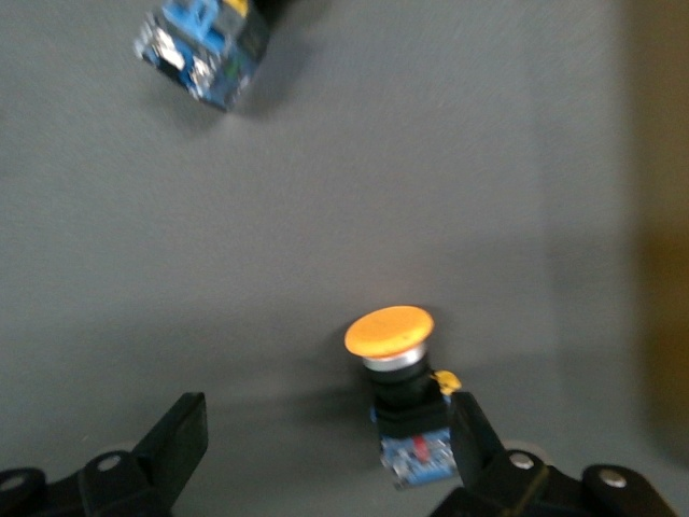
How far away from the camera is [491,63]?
0.583ft

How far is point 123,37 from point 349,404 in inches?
7.67

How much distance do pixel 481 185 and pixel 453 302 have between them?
55mm

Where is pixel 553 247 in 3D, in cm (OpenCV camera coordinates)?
(9.6, -0.6, 19.3)

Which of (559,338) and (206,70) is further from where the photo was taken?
(559,338)

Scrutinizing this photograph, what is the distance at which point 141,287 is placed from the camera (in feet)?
0.640

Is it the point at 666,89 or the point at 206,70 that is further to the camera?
the point at 666,89

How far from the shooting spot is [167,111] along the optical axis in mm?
180

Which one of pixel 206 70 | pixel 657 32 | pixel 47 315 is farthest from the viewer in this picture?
pixel 47 315

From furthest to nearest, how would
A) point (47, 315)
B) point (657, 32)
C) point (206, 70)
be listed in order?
point (47, 315)
point (657, 32)
point (206, 70)

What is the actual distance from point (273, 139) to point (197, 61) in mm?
44

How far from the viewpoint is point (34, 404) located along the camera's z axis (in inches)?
8.11

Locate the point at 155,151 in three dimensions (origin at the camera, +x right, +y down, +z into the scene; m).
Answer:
(-0.085, -0.048, 0.184)

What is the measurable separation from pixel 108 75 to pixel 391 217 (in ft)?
0.450

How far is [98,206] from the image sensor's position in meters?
0.188

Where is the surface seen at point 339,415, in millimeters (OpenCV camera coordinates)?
(-4, 78, 209)

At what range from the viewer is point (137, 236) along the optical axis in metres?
0.191

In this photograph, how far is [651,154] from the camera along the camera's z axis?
0.184 m

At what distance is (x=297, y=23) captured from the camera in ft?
0.571

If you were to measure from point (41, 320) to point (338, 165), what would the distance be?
0.525 feet

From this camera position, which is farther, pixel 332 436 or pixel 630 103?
pixel 332 436

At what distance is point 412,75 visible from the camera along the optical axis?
0.179 m

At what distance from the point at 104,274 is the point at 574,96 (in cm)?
22.7
